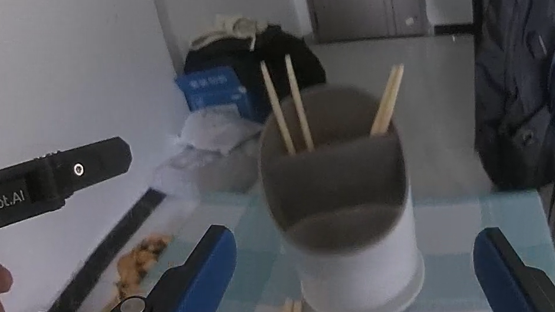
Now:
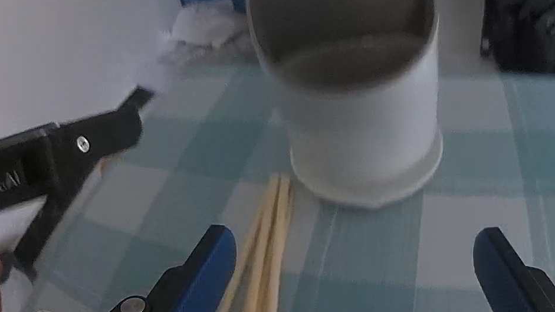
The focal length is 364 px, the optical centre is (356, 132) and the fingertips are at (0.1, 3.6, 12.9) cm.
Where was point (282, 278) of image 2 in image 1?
out of view
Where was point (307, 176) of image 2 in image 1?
[315, 304]
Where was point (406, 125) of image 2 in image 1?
[391, 267]
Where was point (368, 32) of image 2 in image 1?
[357, 202]
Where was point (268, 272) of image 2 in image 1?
out of view
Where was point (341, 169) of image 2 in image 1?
[341, 300]
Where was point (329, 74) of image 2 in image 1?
[328, 234]
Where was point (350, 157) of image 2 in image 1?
[347, 292]
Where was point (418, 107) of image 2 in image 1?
[400, 253]
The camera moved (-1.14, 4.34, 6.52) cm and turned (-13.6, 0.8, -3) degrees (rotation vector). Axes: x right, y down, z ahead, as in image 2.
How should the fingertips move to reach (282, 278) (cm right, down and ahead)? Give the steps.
Same point in image 1: out of view, so can't triangulate
Depth by eye ≈ 21.5 cm
Right of the camera ≈ -4.7 cm
Down from the camera ≈ 9.3 cm
From the fingertips = (right, down, depth) - fingertips = (-4.7, 9.3, 21.5) - (0.1, 3.6, 12.9) = (-4.8, 5.7, 8.6) cm
Would the fingertips close on that exact spot? no
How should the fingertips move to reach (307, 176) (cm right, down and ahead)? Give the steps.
Same point in image 1: (315, 304)
Lens distortion: too large to triangulate
Depth by eye ≈ 25.2 cm
Right of the camera = (x - centre x) × depth / focal length = (307 - 356) × 25.2 / 364 = -3.4 cm
Down from the camera = (y - centre y) × depth / focal length = (176 - 132) × 25.2 / 364 = 3.0 cm
From the fingertips = (right, down, depth) - fingertips = (-3.4, 3.0, 25.2) - (0.1, 3.6, 12.9) = (-3.5, -0.6, 12.3) cm
Would the fingertips close on that exact spot? no
